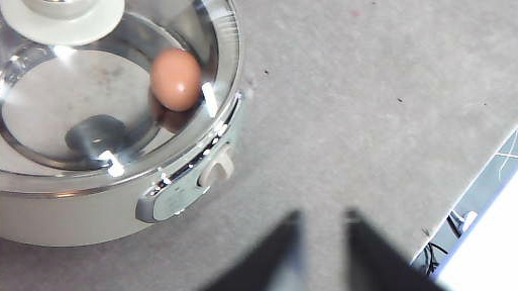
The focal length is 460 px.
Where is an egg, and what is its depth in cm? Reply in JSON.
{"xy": [176, 73], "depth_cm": 38.3}
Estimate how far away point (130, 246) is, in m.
0.394
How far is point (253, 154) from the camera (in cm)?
46.5
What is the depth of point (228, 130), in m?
0.344
